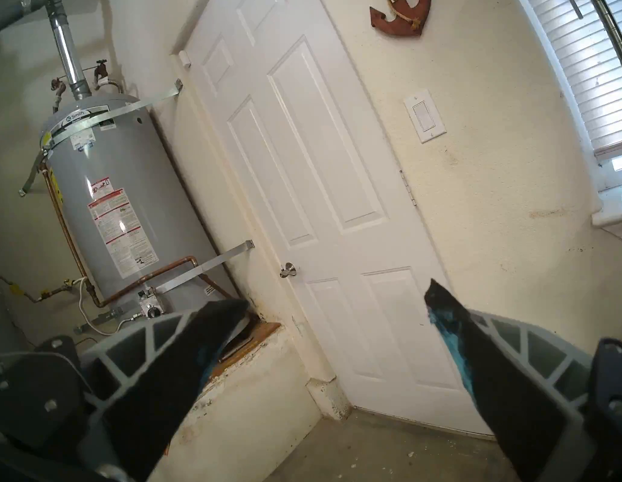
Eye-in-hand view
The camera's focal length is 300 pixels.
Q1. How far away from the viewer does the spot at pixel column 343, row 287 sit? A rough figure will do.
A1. Estimated at 1.20 m.

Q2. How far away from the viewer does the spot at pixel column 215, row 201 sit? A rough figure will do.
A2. Estimated at 1.55 m.

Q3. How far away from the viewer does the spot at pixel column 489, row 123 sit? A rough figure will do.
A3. Estimated at 0.56 m.

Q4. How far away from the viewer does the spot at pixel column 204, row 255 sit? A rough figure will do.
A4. Estimated at 1.57 m.

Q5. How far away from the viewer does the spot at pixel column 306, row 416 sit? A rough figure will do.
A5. Estimated at 1.56 m.

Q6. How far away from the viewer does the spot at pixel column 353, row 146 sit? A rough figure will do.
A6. Estimated at 0.89 m.

